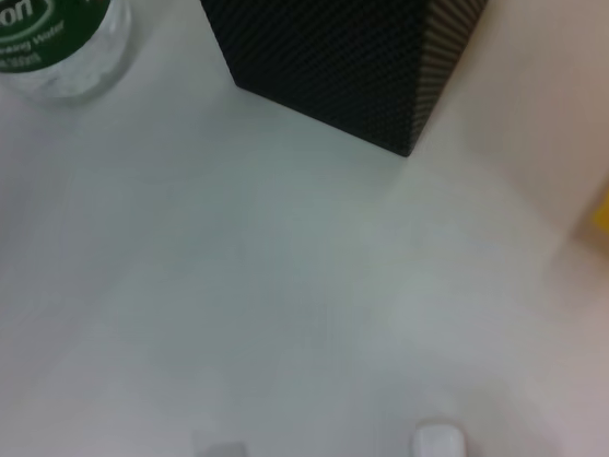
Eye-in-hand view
<question>In this picture, how far from the camera is the point at (236,359)? Use cm.</question>
<answer>roughly 22.4 cm</answer>
<question>Would you say the point at (502,281) lies more than 10 cm from where the camera is? (Y/N)</question>
<answer>Y</answer>
<question>For this image, determine the depth of the point at (226,214). Use cm.</question>
<answer>roughly 23.8 cm</answer>
